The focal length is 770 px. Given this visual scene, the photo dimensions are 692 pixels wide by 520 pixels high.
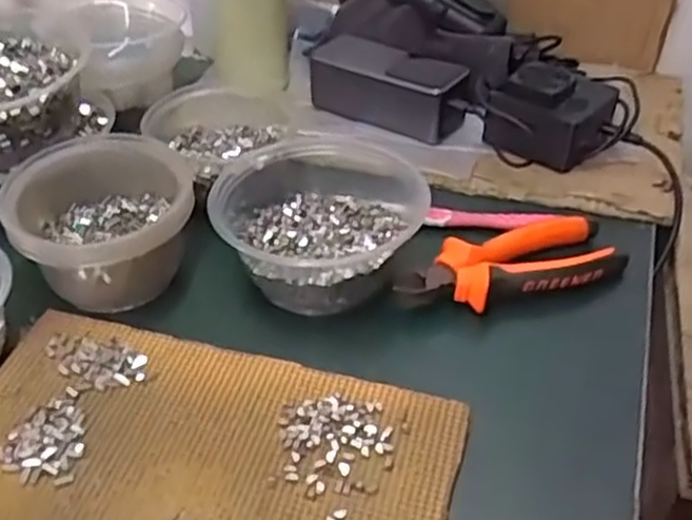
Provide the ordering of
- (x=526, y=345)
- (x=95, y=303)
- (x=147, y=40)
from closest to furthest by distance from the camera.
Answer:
(x=95, y=303), (x=526, y=345), (x=147, y=40)

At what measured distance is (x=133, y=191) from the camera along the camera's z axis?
528mm

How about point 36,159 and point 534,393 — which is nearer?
point 36,159

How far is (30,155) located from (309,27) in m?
0.35

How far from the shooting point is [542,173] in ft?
1.90

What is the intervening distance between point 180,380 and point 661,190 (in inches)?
14.47

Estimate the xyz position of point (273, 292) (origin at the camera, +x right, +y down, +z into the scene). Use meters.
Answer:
(-0.046, 0.021, 0.481)

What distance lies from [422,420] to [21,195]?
277 mm

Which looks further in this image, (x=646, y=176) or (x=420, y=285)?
(x=646, y=176)

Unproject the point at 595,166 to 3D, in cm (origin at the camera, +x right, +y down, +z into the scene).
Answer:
(18.6, -7.0, 59.3)

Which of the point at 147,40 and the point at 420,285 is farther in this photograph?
the point at 147,40

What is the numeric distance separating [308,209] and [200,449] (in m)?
0.20

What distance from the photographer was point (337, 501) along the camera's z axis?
37.3 cm

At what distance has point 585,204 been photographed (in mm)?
563

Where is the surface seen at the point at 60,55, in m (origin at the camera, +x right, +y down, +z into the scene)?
(-0.200, -0.144, 0.532)

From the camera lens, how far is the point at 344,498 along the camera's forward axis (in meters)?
0.37

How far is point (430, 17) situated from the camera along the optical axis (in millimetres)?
672

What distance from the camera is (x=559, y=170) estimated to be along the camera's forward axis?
0.59 m

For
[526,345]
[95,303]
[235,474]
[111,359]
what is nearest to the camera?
[235,474]

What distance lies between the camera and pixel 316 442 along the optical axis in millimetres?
398

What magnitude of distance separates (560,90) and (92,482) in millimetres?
418

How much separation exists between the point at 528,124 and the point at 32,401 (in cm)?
39.0

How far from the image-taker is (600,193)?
56.7 cm
